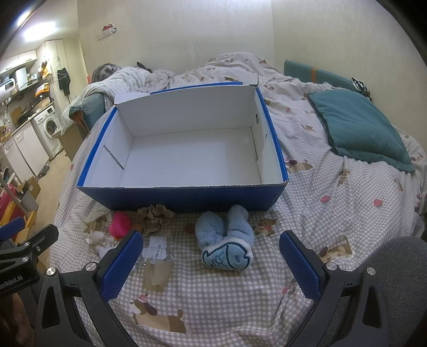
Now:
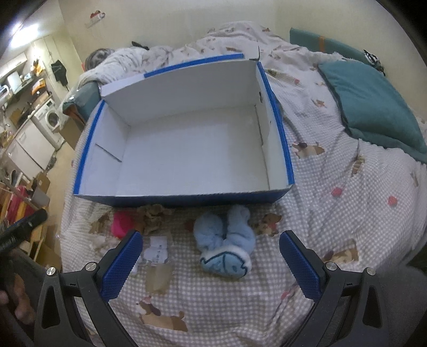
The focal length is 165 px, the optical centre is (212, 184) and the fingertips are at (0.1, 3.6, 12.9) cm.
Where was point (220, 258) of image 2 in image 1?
[223, 249]
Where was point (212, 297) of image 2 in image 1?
[213, 293]
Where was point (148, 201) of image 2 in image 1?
[154, 199]
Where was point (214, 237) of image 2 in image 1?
[215, 234]
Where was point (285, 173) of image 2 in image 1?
[280, 172]
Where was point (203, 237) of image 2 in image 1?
[205, 234]
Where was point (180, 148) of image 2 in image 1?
[181, 159]
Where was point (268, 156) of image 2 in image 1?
[262, 167]
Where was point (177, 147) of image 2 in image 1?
[178, 159]
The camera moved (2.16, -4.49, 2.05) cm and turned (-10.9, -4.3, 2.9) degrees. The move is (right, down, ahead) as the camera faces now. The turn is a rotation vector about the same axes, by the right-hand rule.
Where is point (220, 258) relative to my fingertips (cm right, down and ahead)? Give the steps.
In image 1: (223, 249)
Lens distortion: small
Without the rotation = (223, 249) rotated by (10.9, 4.3, -2.9) degrees = (237, 214)
Shift in y = 214 - 258 = -44 px
Pixels from centre = 214 - 184 = 30 px
Depth = (focal length × move down - pixels from centre × move ahead) / shift = (165 × (-4.49) - 30 × 2.05) / (-44) = (-740.85 - 61.5) / (-44) = -802.35 / (-44) = 18.2 cm
Right of the camera ≈ 1.0 cm
Down from the camera ≈ 8.8 cm
Offset = (right, down, depth) - fingertips = (1.0, 8.8, 18.2) - (0.1, 3.6, 12.9) = (0.9, 5.2, 5.3) cm
Between the fingers? no
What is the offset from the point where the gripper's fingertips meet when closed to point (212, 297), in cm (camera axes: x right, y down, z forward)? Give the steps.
In image 1: (213, 293)
Lens distortion: too large to triangulate
Depth ≈ 17.8 cm
Right of the camera ≈ 0.0 cm
Down from the camera ≈ 14.6 cm
Offset = (right, down, depth) - fingertips = (0.0, 14.6, 17.8) - (0.1, 3.6, 12.9) = (-0.1, 11.0, 4.9) cm
Between the fingers? no
